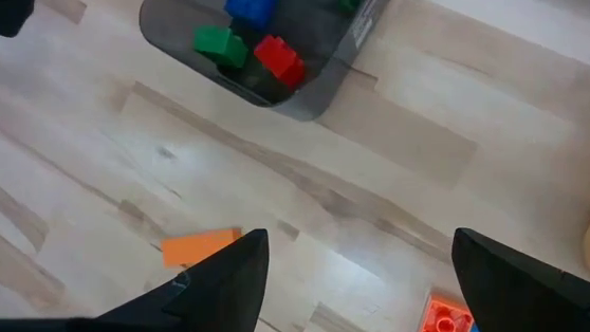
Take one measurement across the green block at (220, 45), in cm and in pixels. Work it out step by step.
True span ≈ 2.8 cm
Edges: (218, 63), (223, 29)
Span in pixels = sqrt((223 - 218)^2 + (63 - 29)^2) = 34 px
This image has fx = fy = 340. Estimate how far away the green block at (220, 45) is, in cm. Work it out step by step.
Depth = focal length * true span / span in pixels = 340 * 2.8 / 34 = 28.0 cm
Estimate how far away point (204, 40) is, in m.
0.282
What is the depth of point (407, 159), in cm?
28.0
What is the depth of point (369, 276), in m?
0.283
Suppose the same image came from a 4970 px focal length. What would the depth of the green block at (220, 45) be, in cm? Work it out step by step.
Depth = focal length * true span / span in pixels = 4970 * 2.8 / 34 = 409.3 cm
